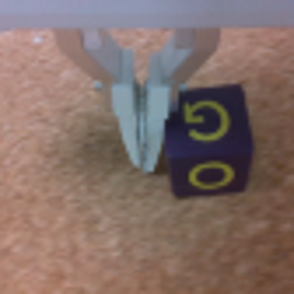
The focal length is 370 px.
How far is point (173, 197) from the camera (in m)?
0.180
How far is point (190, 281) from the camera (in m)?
0.158
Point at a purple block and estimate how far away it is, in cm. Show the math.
Position in the image: (208, 148)
Endpoints: (165, 148), (248, 136)
Size in the image = sqrt((248 - 165)^2 + (148 - 136)^2) = 84 px
True size: about 3.5 cm
Distance from the camera = focal length * true size / size in the image = 370 * 3.5 / 84 = 15.4 cm
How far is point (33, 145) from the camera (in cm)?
21.2
